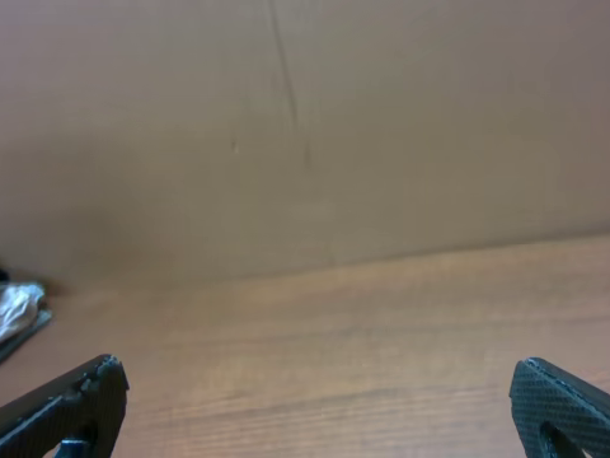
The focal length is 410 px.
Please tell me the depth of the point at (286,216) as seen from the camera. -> Approx. 64.1 cm
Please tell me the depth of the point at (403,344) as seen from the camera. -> Approx. 47.2 cm
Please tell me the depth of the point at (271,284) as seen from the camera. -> Approx. 66.9 cm
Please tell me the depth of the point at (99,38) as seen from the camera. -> Approx. 54.4 cm
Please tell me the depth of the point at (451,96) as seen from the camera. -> Approx. 50.8 cm
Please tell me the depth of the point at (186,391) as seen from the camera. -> Approx. 49.6 cm
